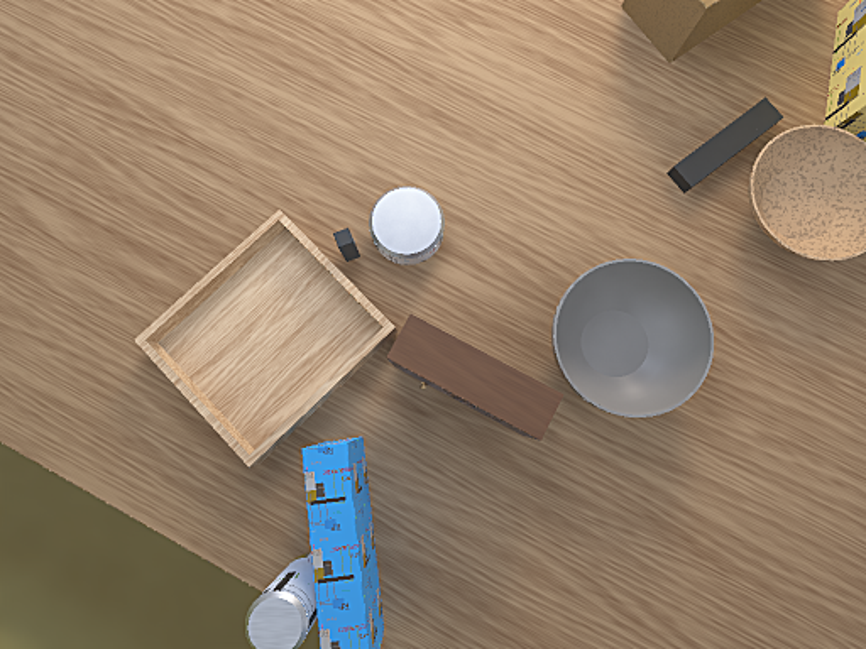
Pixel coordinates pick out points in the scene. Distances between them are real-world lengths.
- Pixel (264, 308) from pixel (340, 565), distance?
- 0.29 metres
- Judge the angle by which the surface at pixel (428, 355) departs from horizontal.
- 0°
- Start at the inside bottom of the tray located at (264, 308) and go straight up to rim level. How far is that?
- 0.03 metres
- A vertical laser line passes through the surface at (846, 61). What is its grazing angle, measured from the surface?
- 0°
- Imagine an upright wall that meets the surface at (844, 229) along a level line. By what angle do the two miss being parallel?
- 49°
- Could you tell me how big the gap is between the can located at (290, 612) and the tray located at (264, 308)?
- 0.11 metres
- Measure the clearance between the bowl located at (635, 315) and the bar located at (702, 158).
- 0.13 metres
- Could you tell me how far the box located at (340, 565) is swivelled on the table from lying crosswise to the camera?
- 82°
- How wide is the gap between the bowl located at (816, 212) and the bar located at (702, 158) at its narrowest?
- 0.02 metres
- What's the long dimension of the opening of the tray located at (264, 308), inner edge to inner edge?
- 0.19 metres
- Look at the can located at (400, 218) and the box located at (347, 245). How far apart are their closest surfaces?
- 0.02 metres
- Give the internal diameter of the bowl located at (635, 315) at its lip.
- 0.16 metres
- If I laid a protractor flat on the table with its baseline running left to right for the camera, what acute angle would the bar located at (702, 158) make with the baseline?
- 37°
